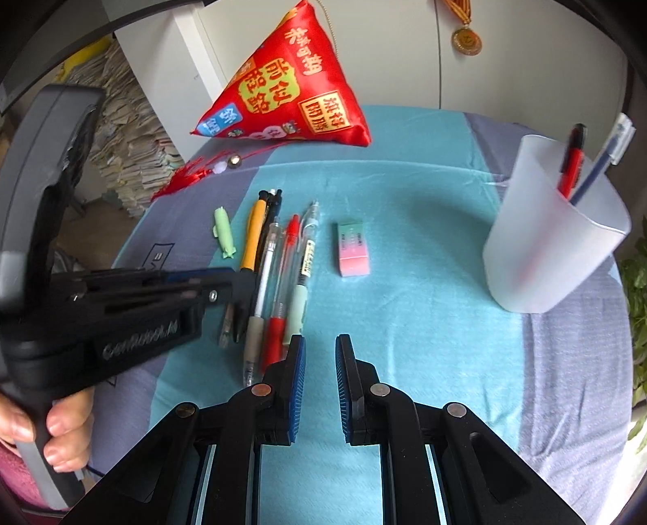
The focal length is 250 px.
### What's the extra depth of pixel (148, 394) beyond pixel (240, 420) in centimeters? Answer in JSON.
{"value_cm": 8.5}

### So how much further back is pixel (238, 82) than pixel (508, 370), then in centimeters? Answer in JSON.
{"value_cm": 10.1}

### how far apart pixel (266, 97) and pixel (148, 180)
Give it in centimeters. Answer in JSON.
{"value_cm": 111.6}

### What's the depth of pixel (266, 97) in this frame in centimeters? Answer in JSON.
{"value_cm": 21.9}

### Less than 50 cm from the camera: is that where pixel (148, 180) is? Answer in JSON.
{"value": false}

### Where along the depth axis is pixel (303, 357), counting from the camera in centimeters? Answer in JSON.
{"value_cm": 10.4}

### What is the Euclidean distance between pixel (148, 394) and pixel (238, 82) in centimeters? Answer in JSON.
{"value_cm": 31.6}

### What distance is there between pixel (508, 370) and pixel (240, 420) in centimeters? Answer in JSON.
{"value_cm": 14.9}

